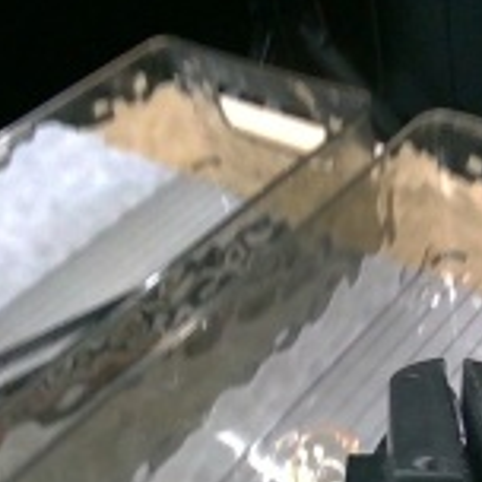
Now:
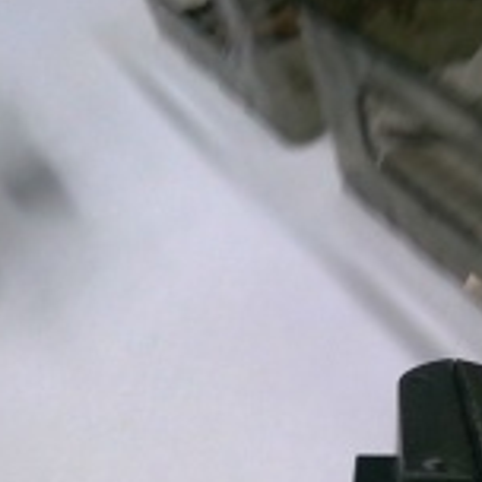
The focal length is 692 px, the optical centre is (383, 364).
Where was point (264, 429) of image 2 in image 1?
out of view
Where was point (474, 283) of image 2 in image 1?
out of view
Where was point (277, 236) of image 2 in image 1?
out of view
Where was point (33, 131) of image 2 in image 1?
out of view
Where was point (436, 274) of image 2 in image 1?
out of view
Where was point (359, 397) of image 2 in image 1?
out of view
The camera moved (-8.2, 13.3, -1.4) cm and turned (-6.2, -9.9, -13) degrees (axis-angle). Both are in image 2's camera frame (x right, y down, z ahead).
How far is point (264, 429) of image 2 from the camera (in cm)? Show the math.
Same point in image 1: out of view, so can't triangulate
Estimated depth ≈ 21.5 cm
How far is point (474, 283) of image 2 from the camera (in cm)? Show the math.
Same point in image 1: out of view, so can't triangulate
Estimated depth ≈ 22.2 cm
